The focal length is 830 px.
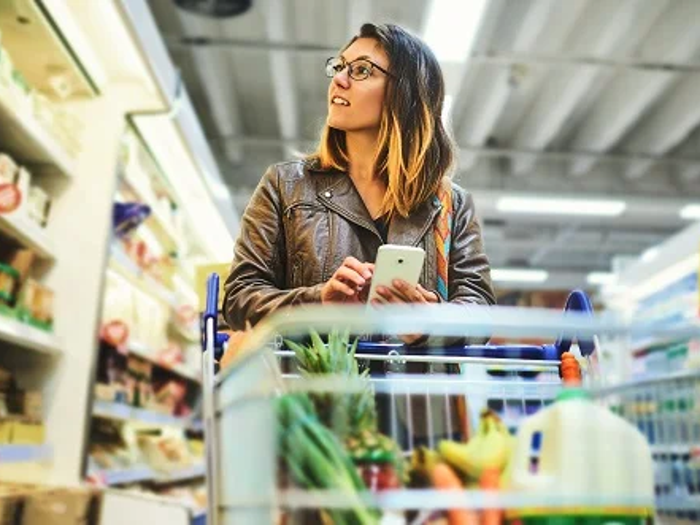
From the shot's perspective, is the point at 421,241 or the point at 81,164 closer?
the point at 421,241

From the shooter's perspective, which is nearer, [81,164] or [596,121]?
[81,164]

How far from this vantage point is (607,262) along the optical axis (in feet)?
49.2

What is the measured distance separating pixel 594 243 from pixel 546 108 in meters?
5.57

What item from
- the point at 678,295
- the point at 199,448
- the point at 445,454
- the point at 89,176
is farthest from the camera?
the point at 678,295

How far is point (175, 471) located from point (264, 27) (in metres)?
4.14

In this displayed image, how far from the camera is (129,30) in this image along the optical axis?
125 inches

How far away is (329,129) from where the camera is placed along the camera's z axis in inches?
73.3

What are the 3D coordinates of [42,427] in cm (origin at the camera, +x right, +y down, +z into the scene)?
(-115, 62, 313)

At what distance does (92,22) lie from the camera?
3.14 meters

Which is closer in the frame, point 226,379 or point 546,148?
point 226,379

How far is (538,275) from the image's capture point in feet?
46.8

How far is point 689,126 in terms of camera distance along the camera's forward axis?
8.48 meters

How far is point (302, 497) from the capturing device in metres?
0.87

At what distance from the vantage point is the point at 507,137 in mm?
9631

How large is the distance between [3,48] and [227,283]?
207 centimetres

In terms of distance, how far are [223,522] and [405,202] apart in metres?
0.88

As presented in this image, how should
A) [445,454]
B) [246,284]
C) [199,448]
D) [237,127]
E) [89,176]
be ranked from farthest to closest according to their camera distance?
[237,127], [199,448], [89,176], [246,284], [445,454]

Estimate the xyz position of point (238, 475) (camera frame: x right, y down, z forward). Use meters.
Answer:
(-0.14, 0.27, 1.04)

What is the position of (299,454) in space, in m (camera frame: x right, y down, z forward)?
(-0.05, 0.21, 0.90)

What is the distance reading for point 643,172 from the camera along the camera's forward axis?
34.4 ft

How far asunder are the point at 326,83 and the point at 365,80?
676 cm

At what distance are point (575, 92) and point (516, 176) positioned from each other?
9.51 ft
